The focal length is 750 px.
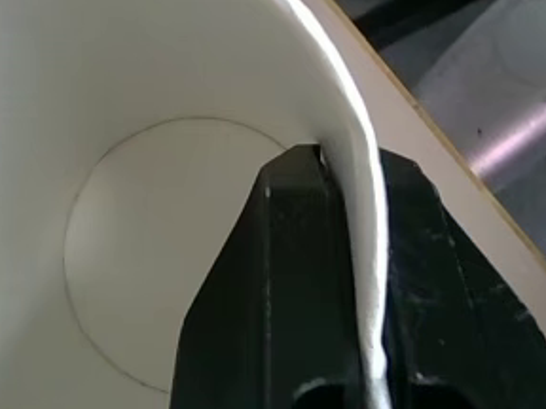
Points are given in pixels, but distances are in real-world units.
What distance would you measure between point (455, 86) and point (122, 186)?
37.0cm

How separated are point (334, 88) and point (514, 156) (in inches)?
16.23

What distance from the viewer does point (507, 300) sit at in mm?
66

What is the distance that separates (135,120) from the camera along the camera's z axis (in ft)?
0.41

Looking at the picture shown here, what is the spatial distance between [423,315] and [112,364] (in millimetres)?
79

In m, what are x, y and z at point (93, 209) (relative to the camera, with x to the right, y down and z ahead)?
(-0.031, 0.001, 0.132)

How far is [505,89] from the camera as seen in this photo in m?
0.44

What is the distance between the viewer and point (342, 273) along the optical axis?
6.8cm

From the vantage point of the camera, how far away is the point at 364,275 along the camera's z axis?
66 mm

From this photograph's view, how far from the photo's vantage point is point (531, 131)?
448mm

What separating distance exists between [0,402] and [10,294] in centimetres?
1.7

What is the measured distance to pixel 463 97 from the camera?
0.46 metres

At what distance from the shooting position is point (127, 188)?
131 mm

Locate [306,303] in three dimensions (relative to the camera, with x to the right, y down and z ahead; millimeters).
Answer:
(3, 8, 64)

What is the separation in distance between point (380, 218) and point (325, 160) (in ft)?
0.04

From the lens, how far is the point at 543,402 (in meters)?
0.06

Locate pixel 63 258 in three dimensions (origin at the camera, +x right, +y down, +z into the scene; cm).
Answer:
(-3.7, 0.9, 13.2)
